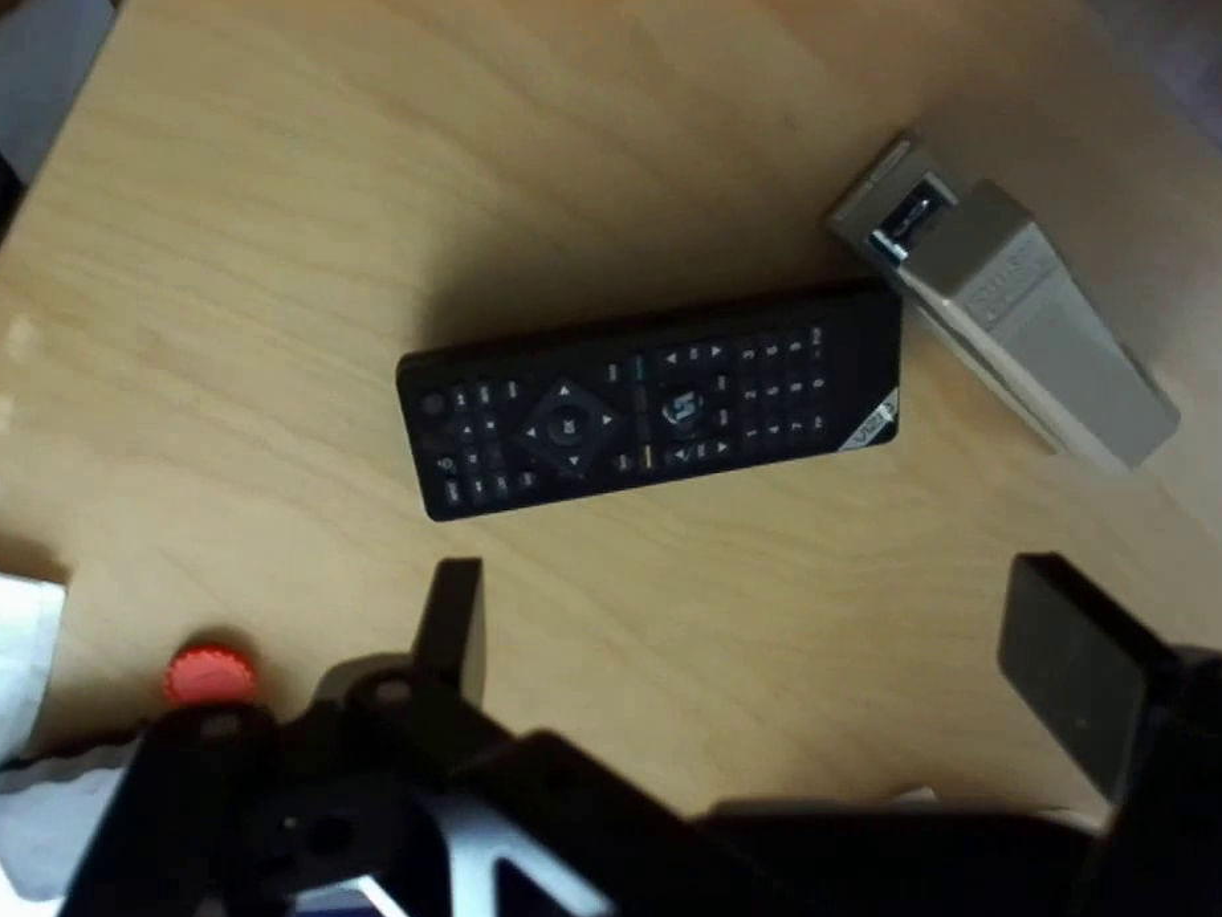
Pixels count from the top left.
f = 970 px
In real life, the black remote at (x=654, y=399) is about 15.6 cm long.
A grasp on the black remote at (x=654, y=399) requires a jaw opening of about 5.2 cm.
Comparing the grey-beige stapler at (x=1038, y=321) and the red cap at (x=210, y=679), the more distant object is the red cap.
